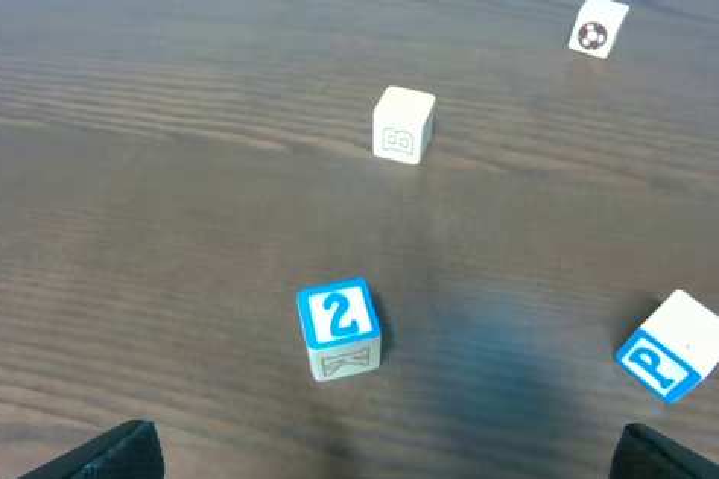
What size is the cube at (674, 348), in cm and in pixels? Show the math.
Physical span ~ 4.1 cm
Opposite edges: (644, 385), (707, 310)
Span in the image = sqrt((707 - 644)**2 + (385 - 310)**2) = 98 px
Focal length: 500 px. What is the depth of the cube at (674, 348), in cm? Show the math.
Distance = focal length * physical span / span in the image = 500 * 4.1 / 98 = 20.9 cm
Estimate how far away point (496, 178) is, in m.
0.296
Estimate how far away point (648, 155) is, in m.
0.312
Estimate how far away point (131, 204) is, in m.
0.278
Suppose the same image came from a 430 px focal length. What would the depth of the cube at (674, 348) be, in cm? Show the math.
Distance = focal length * physical span / span in the image = 430 * 4.1 / 98 = 18.0 cm
